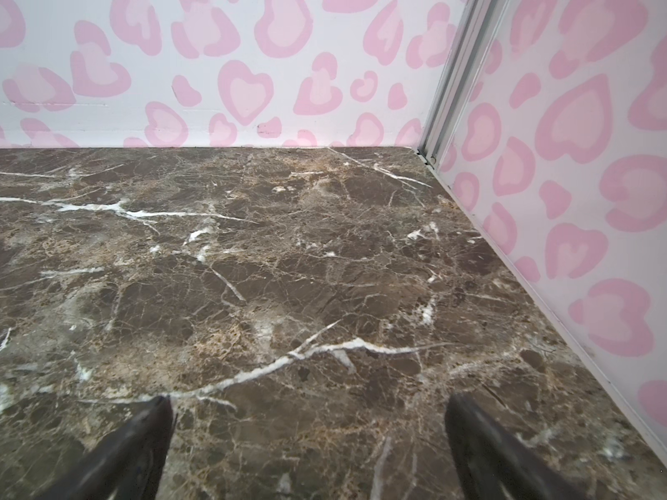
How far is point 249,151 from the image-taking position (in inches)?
14.88

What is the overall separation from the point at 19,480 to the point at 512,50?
1.810 feet

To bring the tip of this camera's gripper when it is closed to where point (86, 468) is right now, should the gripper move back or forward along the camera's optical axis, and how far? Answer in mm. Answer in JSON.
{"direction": "back", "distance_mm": 35}

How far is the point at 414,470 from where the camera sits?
0.163 meters

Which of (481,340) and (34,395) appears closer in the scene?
(34,395)

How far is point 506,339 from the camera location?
9.15 inches

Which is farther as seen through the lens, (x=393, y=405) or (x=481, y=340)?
(x=481, y=340)

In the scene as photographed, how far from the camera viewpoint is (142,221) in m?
0.260

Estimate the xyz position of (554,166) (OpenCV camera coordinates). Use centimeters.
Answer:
(23.3, -8.4, 32.2)

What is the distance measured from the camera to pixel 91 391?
159 millimetres

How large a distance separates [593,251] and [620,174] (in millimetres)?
67

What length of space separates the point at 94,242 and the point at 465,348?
32.5 cm

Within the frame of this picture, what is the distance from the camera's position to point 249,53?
13.70 inches

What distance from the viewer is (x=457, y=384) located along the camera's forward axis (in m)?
0.201

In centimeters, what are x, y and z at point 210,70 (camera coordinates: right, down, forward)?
(-16.1, -21.7, 34.9)

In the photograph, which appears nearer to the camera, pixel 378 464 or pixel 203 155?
pixel 378 464

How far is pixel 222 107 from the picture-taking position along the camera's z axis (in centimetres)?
37.9

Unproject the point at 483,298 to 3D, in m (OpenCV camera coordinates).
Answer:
(0.129, 0.040, 0.257)

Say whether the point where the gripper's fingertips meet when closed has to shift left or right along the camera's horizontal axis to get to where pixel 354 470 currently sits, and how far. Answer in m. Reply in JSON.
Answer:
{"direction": "right", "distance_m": 0.021}

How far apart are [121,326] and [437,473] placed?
0.734 feet

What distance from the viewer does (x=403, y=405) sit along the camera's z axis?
0.610ft

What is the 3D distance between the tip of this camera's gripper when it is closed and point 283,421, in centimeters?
9.0

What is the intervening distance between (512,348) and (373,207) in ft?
0.584

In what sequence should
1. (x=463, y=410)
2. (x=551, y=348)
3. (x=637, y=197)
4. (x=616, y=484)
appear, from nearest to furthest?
(x=463, y=410) < (x=616, y=484) < (x=551, y=348) < (x=637, y=197)

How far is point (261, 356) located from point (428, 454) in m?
0.116

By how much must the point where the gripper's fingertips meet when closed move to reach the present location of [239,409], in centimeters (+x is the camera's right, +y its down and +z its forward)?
(-4.8, 4.1, 7.3)

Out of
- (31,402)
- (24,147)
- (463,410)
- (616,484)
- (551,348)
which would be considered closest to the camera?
(463,410)
